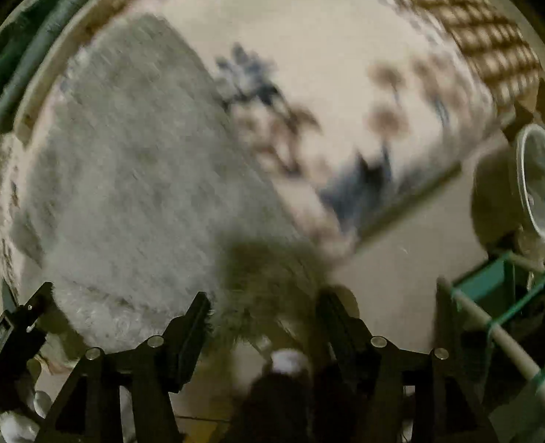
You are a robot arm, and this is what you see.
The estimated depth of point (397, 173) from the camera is 14 centimeters.
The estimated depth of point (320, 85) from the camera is 14 centimeters.
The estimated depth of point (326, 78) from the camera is 14 centimeters.
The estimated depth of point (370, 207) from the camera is 15 centimeters.
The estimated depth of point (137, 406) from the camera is 4 centimeters.
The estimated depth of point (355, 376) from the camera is 6 centimeters.
